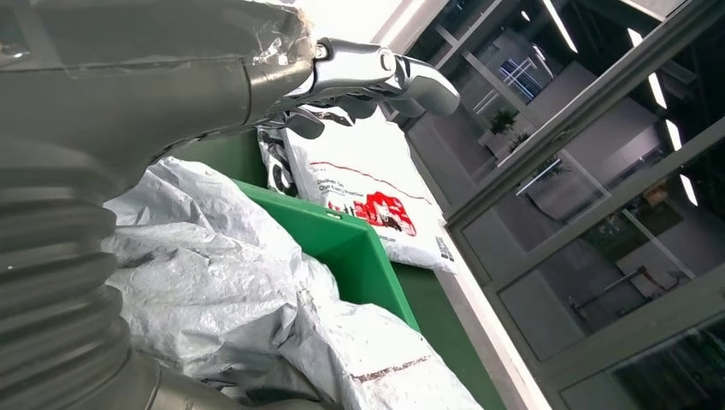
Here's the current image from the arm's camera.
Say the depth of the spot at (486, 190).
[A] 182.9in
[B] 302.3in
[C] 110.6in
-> [C]
